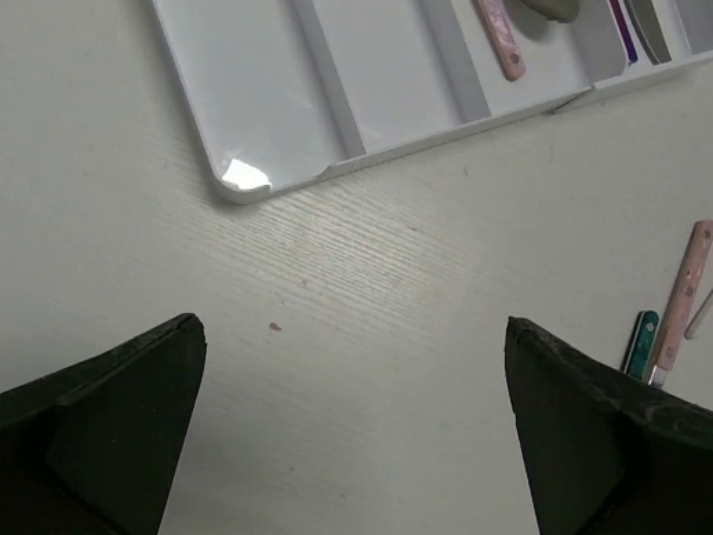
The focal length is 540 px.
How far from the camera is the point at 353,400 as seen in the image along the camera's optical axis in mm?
315

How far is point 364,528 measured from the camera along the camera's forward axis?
312mm

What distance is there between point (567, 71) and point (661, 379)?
21.9 centimetres

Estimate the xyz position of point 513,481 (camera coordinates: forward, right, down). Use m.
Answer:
(0.337, 0.099, 0.135)

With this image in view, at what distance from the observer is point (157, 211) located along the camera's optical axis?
0.29 meters

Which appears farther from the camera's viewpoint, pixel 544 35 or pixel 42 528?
pixel 544 35

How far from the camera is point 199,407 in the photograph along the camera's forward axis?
294mm

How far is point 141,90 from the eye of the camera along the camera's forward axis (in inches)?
11.70

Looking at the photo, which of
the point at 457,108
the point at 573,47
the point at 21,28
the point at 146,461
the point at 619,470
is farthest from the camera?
the point at 573,47

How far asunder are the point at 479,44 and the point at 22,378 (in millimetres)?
325

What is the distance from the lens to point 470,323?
0.34 m

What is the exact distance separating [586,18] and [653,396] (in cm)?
33.7

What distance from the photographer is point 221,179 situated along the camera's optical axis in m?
0.28

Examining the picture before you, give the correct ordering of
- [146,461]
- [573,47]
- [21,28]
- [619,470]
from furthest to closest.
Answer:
1. [573,47]
2. [21,28]
3. [146,461]
4. [619,470]

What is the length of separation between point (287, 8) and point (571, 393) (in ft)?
0.96

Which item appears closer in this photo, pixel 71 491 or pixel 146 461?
pixel 71 491

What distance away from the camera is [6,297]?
0.28 meters

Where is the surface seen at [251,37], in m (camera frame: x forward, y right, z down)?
(0.311, -0.060, -0.132)

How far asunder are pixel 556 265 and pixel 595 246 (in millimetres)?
34

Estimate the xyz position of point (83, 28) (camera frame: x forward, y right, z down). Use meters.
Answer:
(0.292, -0.147, -0.129)

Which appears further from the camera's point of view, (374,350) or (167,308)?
(374,350)

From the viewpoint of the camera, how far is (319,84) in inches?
12.53

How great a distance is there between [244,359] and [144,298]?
0.06 metres
